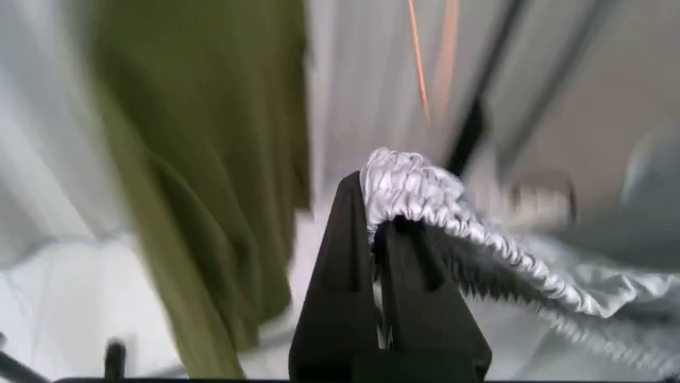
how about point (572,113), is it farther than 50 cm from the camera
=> yes
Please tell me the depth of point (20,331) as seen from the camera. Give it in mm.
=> ~913 mm
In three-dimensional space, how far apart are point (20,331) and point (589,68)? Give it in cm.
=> ~192.9 cm
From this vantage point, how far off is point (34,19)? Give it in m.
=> ~0.715 m
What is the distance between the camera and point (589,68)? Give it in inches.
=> ~46.6 in
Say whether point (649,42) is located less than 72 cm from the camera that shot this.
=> no
